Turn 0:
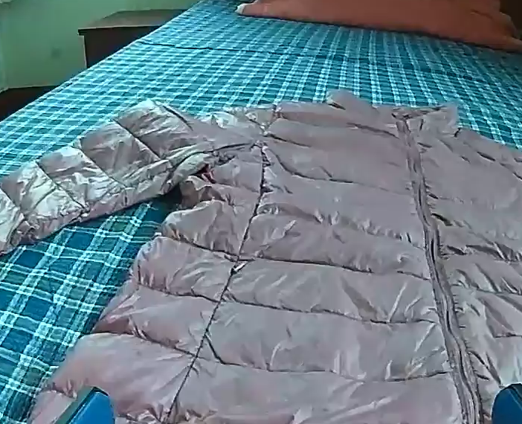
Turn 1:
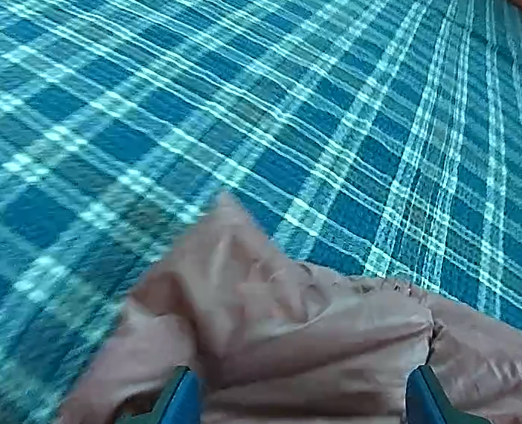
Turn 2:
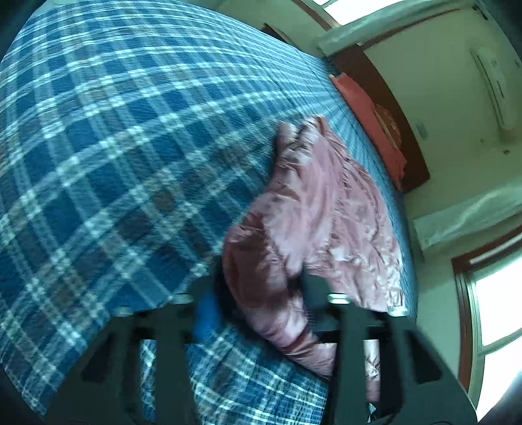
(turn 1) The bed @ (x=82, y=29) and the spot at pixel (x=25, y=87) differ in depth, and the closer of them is the spot at pixel (x=25, y=87).
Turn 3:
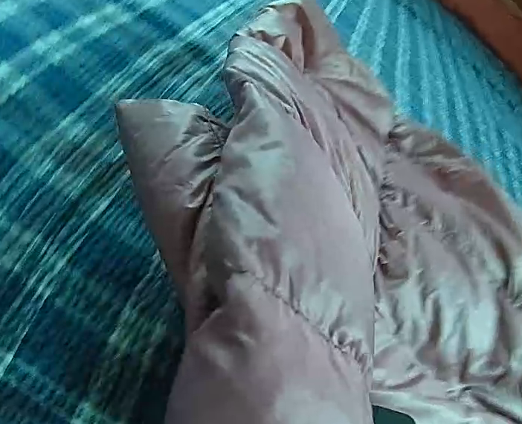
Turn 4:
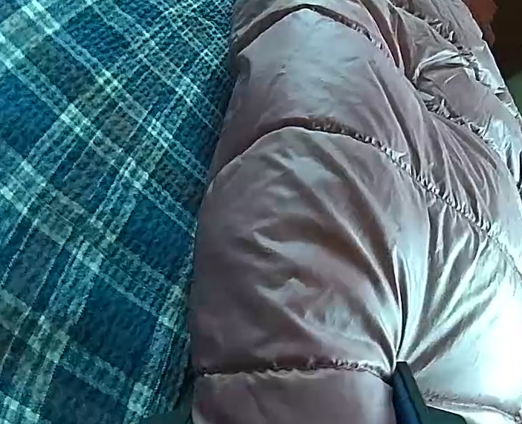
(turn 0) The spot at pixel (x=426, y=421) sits 24.4cm from the camera.
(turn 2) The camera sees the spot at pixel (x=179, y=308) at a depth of 6.9cm.
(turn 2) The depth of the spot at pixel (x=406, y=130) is 157.9cm.
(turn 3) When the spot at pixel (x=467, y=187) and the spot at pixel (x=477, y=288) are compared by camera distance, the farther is the spot at pixel (x=467, y=187).
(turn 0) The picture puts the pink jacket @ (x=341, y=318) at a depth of 32.6cm.
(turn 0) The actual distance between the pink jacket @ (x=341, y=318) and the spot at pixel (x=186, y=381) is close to 12.1cm.
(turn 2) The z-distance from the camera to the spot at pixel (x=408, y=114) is 152.6cm.
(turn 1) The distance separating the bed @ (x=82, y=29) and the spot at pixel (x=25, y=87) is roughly 7.1cm.
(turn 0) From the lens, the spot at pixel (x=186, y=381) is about 27.3cm away.
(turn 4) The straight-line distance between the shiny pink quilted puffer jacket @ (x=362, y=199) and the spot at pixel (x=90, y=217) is 9.4cm.
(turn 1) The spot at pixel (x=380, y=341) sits 13.4cm from the camera.
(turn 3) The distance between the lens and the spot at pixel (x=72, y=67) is 22.3cm.
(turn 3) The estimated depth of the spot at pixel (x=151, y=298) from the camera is 17.7cm.
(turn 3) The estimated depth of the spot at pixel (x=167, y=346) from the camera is 16.8cm.
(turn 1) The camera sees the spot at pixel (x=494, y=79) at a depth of 49.4cm.
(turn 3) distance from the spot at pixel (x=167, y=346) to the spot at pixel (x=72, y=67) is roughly 15.4cm
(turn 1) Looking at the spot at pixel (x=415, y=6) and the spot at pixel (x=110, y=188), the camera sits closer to the spot at pixel (x=110, y=188).
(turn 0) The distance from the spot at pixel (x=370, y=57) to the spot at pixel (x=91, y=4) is 194.5cm.
